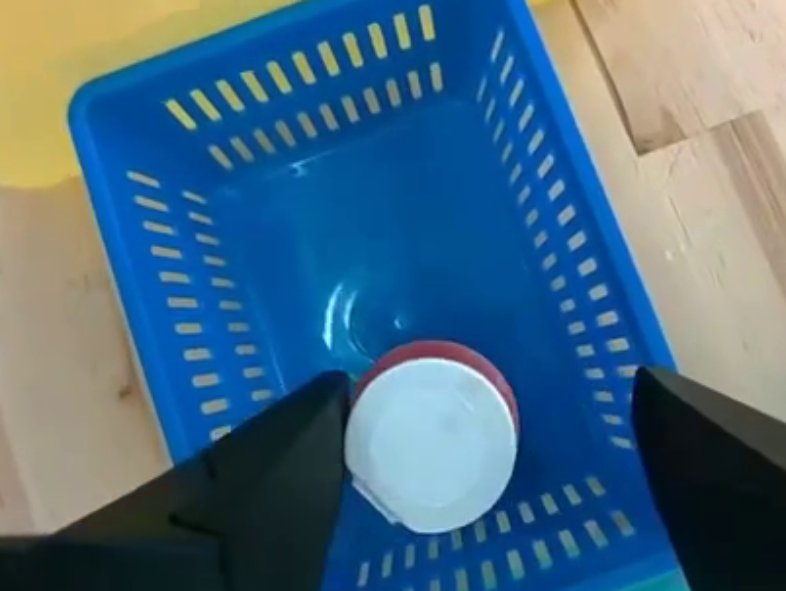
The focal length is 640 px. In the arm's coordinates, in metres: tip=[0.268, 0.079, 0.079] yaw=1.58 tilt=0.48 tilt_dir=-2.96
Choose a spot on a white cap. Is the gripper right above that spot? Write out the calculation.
White cap: at (433, 435)
Going straight down, the gripper lands at: (507, 402)
Error right in the image ≈ -0.012 m
Error up in the image ≈ -0.005 m
Image right, in the arm's axes = (cos(yaw), sin(yaw)) = (cos(1.58), sin(1.58)) = (-0.009, 1.000)
Image up, in the arm's axes = (-sin(yaw), cos(yaw)) = (-1.000, -0.009)
Move = error right × image right + error up × image up = -0.012 × (-0.009, 1.000) + (-0.005) × (-1.000, -0.009) = (0.005, -0.012) m
Goal = tip + move = (0.268, 0.079) + (0.005, -0.012) = (0.273, 0.067) m
Distance to move = √(0.005² + (-0.012)²) = 0.013 m
Lined up (within 0.02 m)? 0.013 < 0.02, so yes
